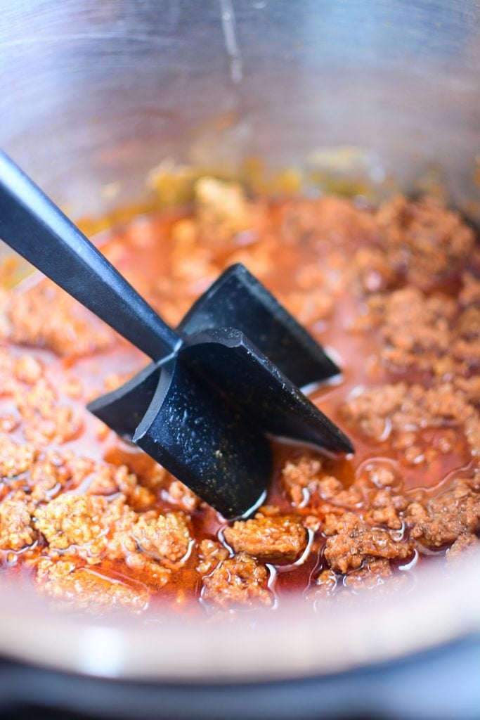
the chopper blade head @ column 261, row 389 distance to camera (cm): 30.5
